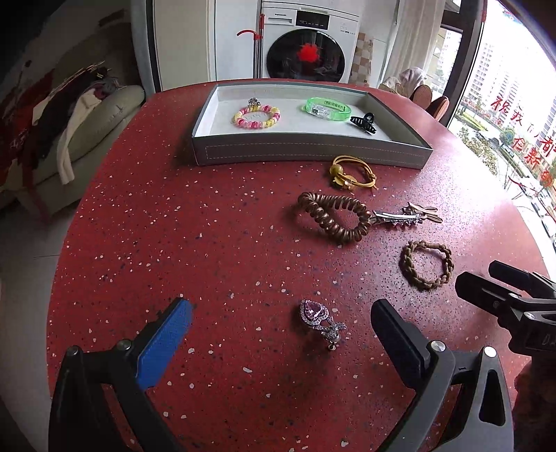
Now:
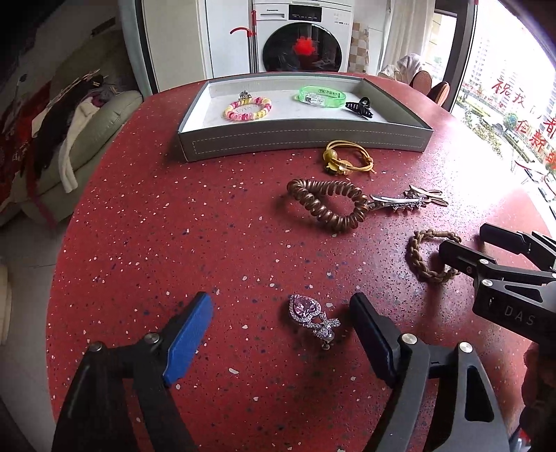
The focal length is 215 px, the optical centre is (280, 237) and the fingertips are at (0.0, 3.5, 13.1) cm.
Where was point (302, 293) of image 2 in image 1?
[311, 298]
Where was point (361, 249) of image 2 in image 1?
[363, 260]
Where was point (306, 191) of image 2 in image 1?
[317, 205]
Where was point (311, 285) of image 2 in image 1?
[319, 291]
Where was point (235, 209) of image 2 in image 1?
[247, 216]
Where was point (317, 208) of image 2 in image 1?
[326, 221]
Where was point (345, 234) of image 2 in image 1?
[349, 245]
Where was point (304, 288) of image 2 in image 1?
[312, 294]
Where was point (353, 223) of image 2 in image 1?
[358, 236]
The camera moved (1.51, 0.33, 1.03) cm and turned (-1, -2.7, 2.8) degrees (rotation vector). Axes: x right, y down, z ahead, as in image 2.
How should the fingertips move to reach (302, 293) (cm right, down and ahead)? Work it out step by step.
Same point in image 1: (311, 298)
Lens distortion: small
Corrected for the turn = (311, 298) rotated by (1, 2.7, -2.8) degrees = (324, 293)
Parallax in x = 324 - 302 = 22 px
Pixels from centre = 324 - 280 = 44 px
Depth = (focal length · move right - pixels from centre · move ahead) / parallax = (215 · 1.51 - 44 · 1.03) / 22 = (324.65 - 45.32) / 22 = 279.33 / 22 = 12.7 cm
Right of the camera = (x - centre x) · depth / focal length = (302 - 280) · 12.7 / 215 = 1.3 cm
Down from the camera = (y - centre y) · depth / focal length = (293 - 237) · 12.7 / 215 = 3.3 cm
From the fingertips = (right, down, depth) - fingertips = (1.3, 3.3, 12.7) - (0.0, 3.5, 13.1) = (1.3, -0.2, -0.4) cm
Would the fingertips close on that exact spot? yes
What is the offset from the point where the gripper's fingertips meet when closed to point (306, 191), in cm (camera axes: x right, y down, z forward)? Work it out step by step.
Same point in image 1: (317, 205)
Lens distortion: small
Corrected for the turn = (317, 205) rotated by (1, 2.7, -2.8) degrees = (326, 199)
Parallax in x = 326 - 306 = 20 px
Pixels from centre = 326 - 280 = 46 px
Depth = (focal length · move right - pixels from centre · move ahead) / parallax = (215 · 1.51 - 46 · 1.03) / 20 = (324.65 - 47.38) / 20 = 277.27 / 20 = 13.9 cm
Right of the camera = (x - centre x) · depth / focal length = (306 - 280) · 13.9 / 215 = 1.7 cm
Down from the camera = (y - centre y) · depth / focal length = (191 - 237) · 13.9 / 215 = -3.0 cm
From the fingertips = (right, down, depth) - fingertips = (1.7, -3.0, 13.9) - (0.0, 3.5, 13.1) = (1.7, -6.5, 0.8) cm
Would the fingertips close on that exact spot? no
